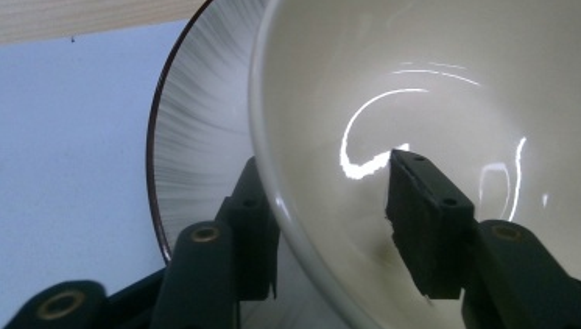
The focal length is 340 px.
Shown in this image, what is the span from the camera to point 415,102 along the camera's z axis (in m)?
0.140

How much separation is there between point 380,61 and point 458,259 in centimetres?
8.6

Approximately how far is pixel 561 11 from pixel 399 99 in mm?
71

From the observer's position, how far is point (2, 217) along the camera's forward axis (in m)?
0.122

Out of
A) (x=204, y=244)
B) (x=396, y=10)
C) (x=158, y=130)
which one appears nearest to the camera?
(x=204, y=244)

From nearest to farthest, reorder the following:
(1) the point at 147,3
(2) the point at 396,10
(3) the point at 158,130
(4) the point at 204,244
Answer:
(4) the point at 204,244
(3) the point at 158,130
(2) the point at 396,10
(1) the point at 147,3

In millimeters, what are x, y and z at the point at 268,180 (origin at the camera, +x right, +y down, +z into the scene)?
(-4, 3, 67)

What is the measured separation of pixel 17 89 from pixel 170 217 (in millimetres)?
94

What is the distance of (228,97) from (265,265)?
7.3cm

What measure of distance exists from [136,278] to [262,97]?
8.5 cm

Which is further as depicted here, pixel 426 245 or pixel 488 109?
pixel 488 109

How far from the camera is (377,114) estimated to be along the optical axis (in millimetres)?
129

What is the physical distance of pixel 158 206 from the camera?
96 mm

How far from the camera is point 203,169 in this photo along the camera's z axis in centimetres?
11.6

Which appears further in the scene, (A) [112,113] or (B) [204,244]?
(A) [112,113]

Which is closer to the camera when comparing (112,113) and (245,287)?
(245,287)

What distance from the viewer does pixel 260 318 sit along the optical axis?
0.308 feet

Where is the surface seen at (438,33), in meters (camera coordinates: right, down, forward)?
(0.062, -0.055, 0.138)

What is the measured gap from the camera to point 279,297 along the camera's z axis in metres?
0.110

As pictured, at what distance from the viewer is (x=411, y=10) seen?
13.3cm

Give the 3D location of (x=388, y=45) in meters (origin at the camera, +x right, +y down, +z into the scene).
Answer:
(0.039, -0.047, 0.131)

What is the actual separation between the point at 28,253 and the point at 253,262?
9.5 centimetres

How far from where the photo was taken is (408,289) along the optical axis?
0.316ft
